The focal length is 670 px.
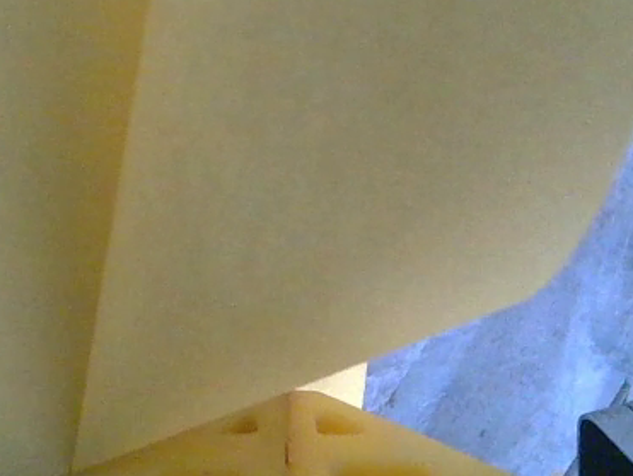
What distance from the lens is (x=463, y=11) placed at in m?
0.07

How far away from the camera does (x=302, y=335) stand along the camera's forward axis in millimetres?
79

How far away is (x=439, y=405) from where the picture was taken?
0.17 meters

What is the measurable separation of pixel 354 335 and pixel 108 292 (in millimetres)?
33

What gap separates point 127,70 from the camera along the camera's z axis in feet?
0.19

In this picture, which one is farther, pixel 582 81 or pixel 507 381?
pixel 507 381

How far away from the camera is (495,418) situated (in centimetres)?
22.9

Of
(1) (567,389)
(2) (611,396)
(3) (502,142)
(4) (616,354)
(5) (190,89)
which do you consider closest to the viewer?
(5) (190,89)

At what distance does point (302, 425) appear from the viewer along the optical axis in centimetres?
8.1

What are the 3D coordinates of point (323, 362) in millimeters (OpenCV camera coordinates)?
(1, 15, 84)

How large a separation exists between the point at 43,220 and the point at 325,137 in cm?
2.8

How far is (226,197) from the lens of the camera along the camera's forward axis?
6.4 centimetres

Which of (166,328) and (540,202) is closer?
(166,328)

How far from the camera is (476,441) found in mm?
219

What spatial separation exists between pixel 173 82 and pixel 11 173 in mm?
15

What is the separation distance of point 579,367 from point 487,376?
0.18 m

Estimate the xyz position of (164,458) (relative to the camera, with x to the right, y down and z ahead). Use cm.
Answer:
(-1.6, 2.4, 7.3)

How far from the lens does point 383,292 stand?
0.08m

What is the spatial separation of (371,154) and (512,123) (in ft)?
0.07

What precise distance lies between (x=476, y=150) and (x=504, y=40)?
0.043ft

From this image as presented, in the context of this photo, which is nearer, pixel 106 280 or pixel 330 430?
pixel 106 280

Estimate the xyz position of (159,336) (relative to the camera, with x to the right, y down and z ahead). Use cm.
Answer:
(-1.6, 1.0, 6.8)

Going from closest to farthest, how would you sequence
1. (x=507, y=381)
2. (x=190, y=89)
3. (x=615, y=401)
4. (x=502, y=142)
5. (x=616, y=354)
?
(x=190, y=89)
(x=502, y=142)
(x=507, y=381)
(x=616, y=354)
(x=615, y=401)
